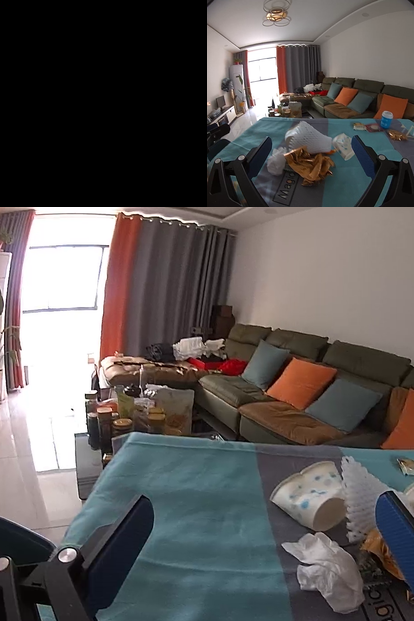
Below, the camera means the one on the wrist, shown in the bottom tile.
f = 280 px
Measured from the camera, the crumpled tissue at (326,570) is 18.2 cm away.
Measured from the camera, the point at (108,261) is 298.7 cm away.
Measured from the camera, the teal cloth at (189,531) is 26.7 cm away.
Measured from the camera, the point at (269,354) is 229.3 cm away.
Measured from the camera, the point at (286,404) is 183.3 cm away.
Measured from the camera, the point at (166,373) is 227.2 cm away.
